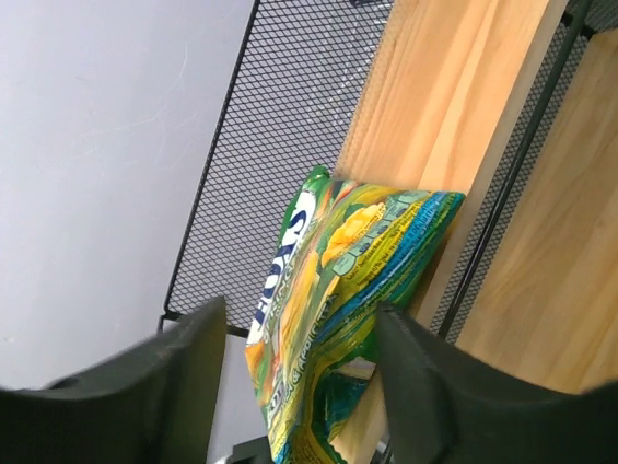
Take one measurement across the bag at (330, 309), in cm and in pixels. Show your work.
Actual size: about 11.9 cm
Endpoints: (271, 448), (383, 186)
Apparent size = sqrt((383 - 271)^2 + (448 - 186)^2) = 285 px
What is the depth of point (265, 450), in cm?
34.8
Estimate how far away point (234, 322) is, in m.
0.305
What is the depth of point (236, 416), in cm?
64.7
